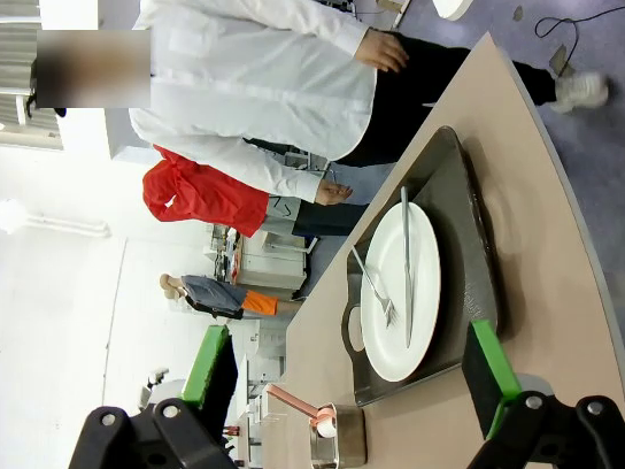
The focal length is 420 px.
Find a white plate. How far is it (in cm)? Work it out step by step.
Pixel: (393, 360)
Edges: (400, 204), (400, 379)
Span in the image = 379 − 204 = 175 px
Physical span ≈ 25.4 cm
Depth = focal length × physical span ÷ span in the image = 420 × 25.4 ÷ 175 = 61.0 cm
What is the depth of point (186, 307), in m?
5.166
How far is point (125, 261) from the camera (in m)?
5.081
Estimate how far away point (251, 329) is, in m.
5.227
